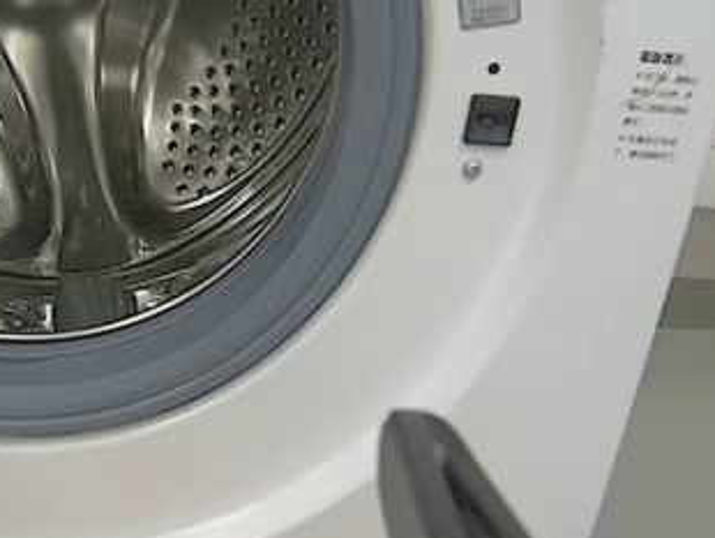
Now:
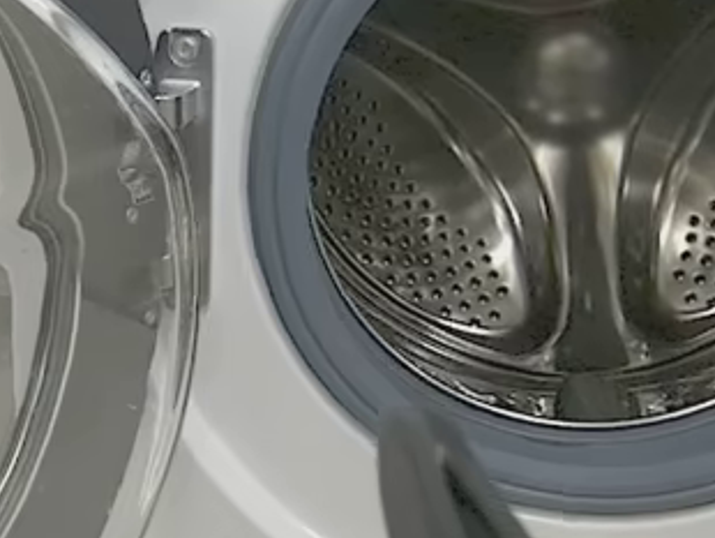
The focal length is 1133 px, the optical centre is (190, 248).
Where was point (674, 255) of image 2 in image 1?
[161, 145]
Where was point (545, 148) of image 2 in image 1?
[16, 34]
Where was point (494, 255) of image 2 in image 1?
out of view
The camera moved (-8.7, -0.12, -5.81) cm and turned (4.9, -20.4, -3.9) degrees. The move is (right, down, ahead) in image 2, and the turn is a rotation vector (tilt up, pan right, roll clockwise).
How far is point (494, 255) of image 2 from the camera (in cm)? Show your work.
Same point in image 1: out of view, so can't triangulate
Depth ≈ 81.4 cm
